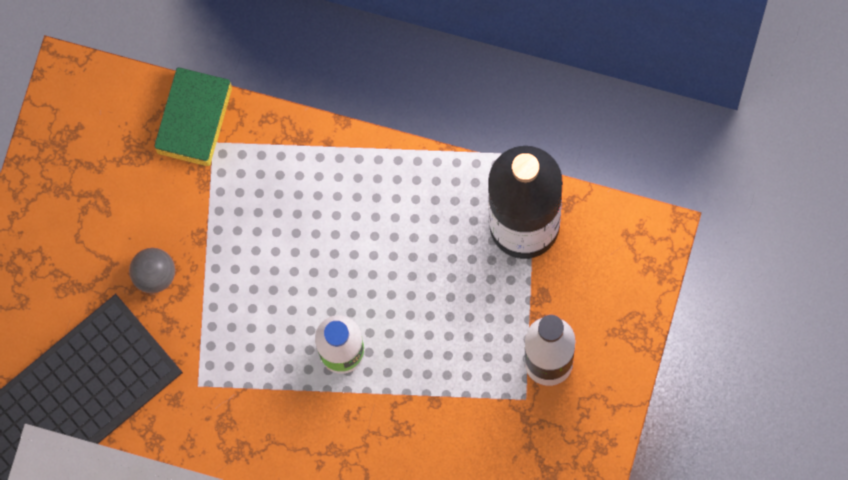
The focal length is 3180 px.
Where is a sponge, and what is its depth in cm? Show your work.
Position in the image: (193, 116)
Edges: (181, 159), (205, 74)
Size in the image = √((205 - 181)² + (159 - 74)²) = 88 px
Physical size ≈ 11.2 cm
Distance = focal length × physical size / size in the image = 3180 × 11.2 / 88 = 404.7 cm
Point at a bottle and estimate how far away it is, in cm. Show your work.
Position in the image: (339, 344)
Edges: (318, 351), (361, 337)
Size in the image = √((361 - 318)² + (351 - 337)²) = 45 px
Physical size ≈ 5.4 cm
Distance = focal length × physical size / size in the image = 3180 × 5.4 / 45 = 381.6 cm
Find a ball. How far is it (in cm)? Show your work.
Position in the image: (152, 270)
Edges: (129, 270), (174, 270)
Size in the image = 174 - 129 = 45 px
Physical size ≈ 5.5 cm
Distance = focal length × physical size / size in the image = 3180 × 5.5 / 45 = 388.7 cm
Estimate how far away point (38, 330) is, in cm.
394.3
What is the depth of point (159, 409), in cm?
391.8
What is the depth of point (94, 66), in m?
4.012
